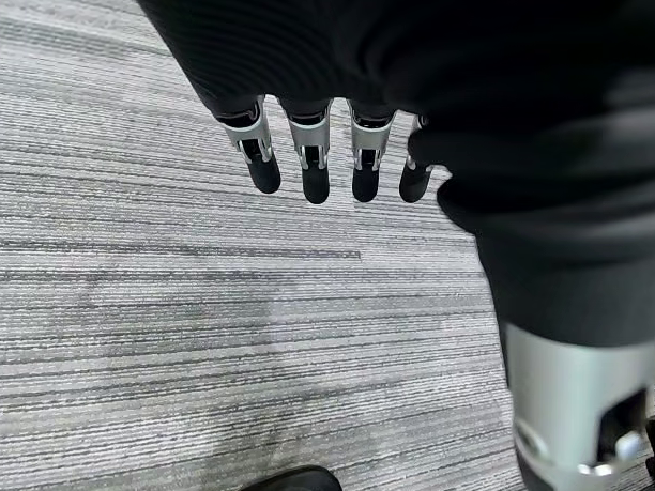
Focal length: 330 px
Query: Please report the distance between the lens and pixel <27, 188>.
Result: About 419 mm from the camera.
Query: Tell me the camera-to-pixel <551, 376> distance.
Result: Roughly 64 mm from the viewpoint.
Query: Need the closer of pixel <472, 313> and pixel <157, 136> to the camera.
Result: Pixel <157, 136> is nearer.
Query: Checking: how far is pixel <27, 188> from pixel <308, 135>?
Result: Straight line: 441 mm.
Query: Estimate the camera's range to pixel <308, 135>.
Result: The camera is 156 mm from pixel <308, 135>.
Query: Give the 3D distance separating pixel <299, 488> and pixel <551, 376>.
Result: Somewhere around 406 mm.
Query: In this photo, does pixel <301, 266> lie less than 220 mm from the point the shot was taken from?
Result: No.
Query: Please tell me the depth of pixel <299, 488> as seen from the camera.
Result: That's 371 mm.
